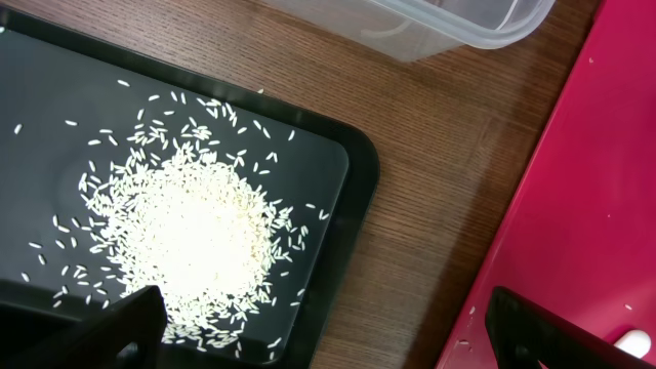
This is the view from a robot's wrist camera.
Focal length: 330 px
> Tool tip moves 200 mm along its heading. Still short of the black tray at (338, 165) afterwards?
no
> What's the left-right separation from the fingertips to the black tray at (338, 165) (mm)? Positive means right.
7
